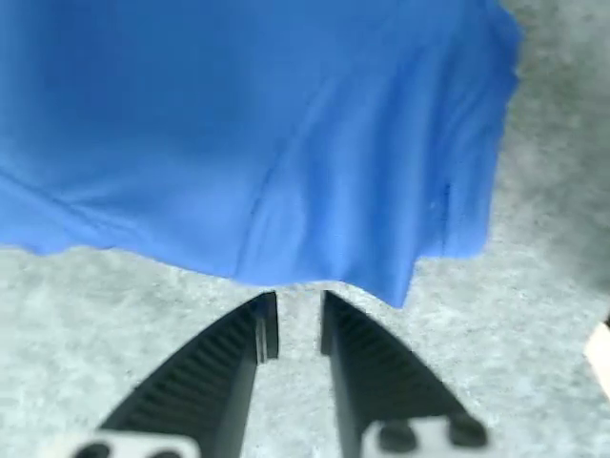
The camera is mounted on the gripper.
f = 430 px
Operator: In terms of distance to the camera, which is greater: the point at (243, 120) or the point at (77, 417)?
Robot: the point at (77, 417)
Operator: In terms of distance to the camera, which is greater: the point at (529, 260) or the point at (56, 431)?
Robot: the point at (56, 431)
Operator: Please report the distance between the lens and the point at (165, 277).
Robot: approx. 19.6 cm
Operator: Depth estimate for the point at (555, 188), please.
Robot: approx. 18.8 cm
Operator: Give me the range from the camera to the point at (403, 233).
Robot: approx. 18.8 cm
